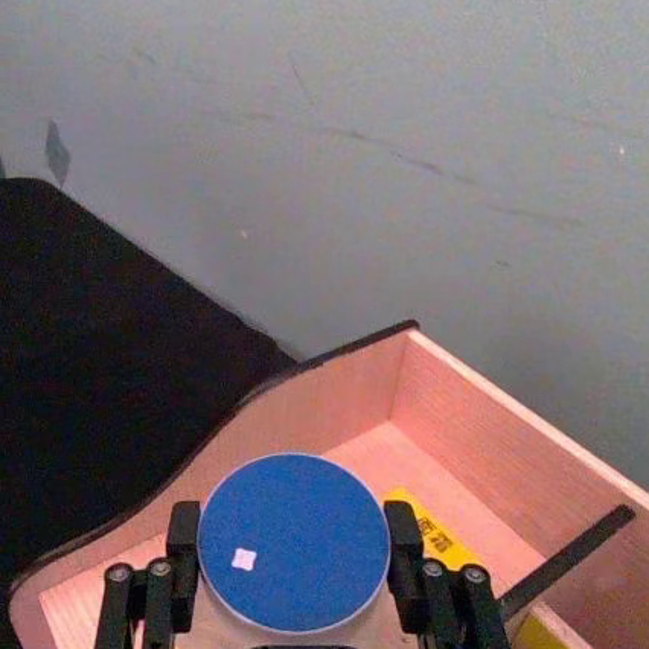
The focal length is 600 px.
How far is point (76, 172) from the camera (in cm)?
66.2
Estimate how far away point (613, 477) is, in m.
0.20
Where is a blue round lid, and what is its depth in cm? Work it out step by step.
Position in the image: (293, 538)
Edges: (198, 543), (389, 543)
Span in the image = 389 − 198 = 191 px
Real span ≈ 4.6 cm
Distance = focal length × real span / span in the image = 600 × 4.6 / 191 = 14.5 cm
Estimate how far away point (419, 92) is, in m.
0.29
